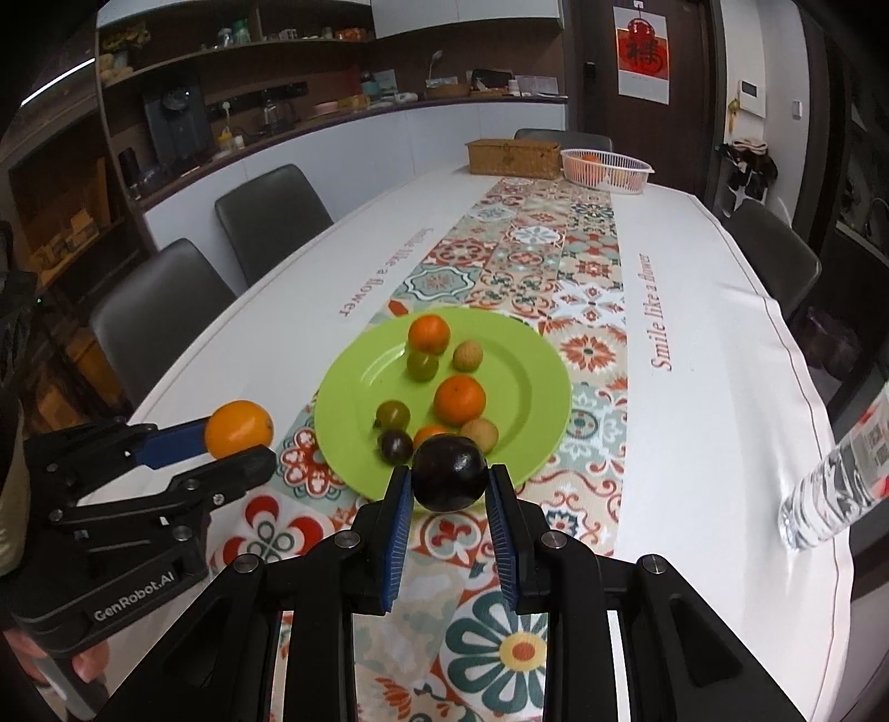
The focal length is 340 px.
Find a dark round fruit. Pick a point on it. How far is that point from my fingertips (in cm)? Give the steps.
Where the fingertips would meet: pixel (452, 476), depth ≈ 12.9 cm
Dark round fruit: pixel (449, 472), depth ≈ 11.2 cm
Forward = object depth - fingertip depth = 11.2 - 12.9 = -1.7 cm
Right of the fingertips ≈ -0.1 cm
Down from the fingertips ≈ -0.6 cm
Total distance = √(forward² + right² + down²) = √((-1.7)² + (-0.1)² + (-0.6)²) = 1.8 cm
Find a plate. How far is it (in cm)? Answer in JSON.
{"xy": [523, 374], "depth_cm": 30.4}
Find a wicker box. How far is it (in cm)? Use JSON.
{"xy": [492, 156], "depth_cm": 81.4}
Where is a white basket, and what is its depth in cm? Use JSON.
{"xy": [612, 171], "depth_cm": 66.8}
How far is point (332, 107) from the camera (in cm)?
126.2
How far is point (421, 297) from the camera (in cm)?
42.7
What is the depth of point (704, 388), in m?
0.28
